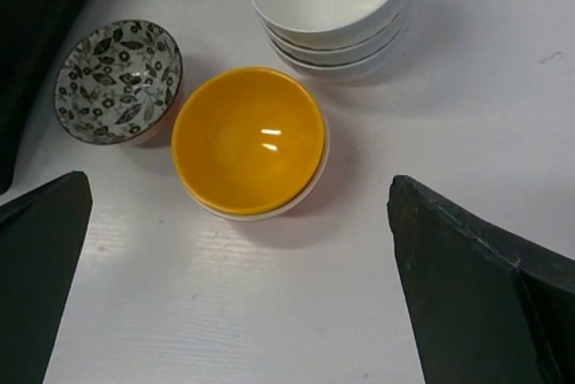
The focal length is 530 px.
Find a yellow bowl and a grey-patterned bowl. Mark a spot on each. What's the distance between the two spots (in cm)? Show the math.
Yellow bowl: pixel (248, 136), depth ≈ 41.8 cm
Grey-patterned bowl: pixel (119, 81), depth ≈ 48.9 cm
Offset across the image ≈ 13.0 cm
Depth offset = 48.9 − 41.8 = 7.1 cm
Straight-line distance = √(offset across the image² + depth offset²) = √(13.0² + 7.1²) = 14.8 cm
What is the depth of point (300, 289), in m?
0.396
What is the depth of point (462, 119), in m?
0.418
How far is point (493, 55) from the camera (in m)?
0.433
